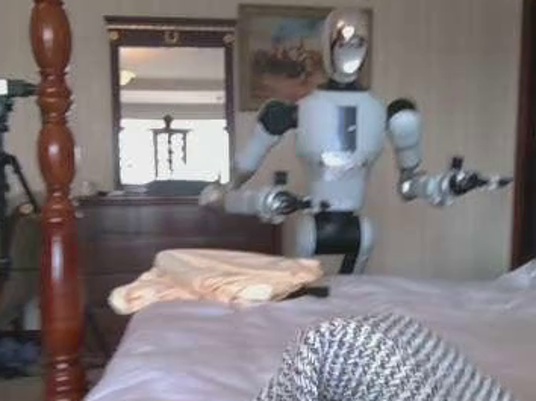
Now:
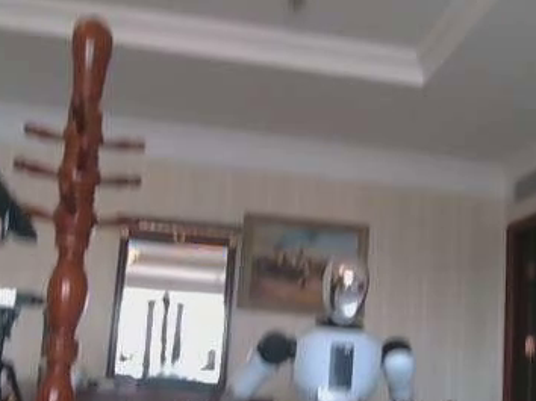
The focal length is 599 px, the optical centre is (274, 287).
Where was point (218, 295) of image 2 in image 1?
[219, 97]
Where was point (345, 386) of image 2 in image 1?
[350, 149]
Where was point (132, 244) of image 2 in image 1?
[124, 54]
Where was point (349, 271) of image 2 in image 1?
[348, 27]
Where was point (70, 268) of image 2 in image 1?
[49, 12]
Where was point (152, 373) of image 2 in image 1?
[160, 180]
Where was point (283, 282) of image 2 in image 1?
[285, 77]
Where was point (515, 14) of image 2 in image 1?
out of view
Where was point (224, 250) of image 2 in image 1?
[221, 51]
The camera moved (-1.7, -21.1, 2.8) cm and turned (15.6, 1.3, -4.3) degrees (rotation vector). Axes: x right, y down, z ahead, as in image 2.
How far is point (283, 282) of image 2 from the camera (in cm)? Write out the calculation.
Same point in image 1: (285, 77)
Lens distortion: small
Corrected for the turn = (285, 77) rotated by (-15.6, -1.3, 4.3) degrees = (280, 249)
Parallax in y = 249 − 282 = -33 px
Pixels from centre = 249 − 287 = -38 px
Depth = (focal length × move down − pixels from centre × move ahead) / parallax = (599 × (-21.1) − (-38) × 2.8) / (-33) = (-12638.9 − (-106.4)) / (-33) = -12532.5 / (-33) = 379.8 cm
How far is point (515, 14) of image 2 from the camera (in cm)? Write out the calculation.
Same point in image 1: out of view, so can't triangulate
Depth ≈ 234.3 cm
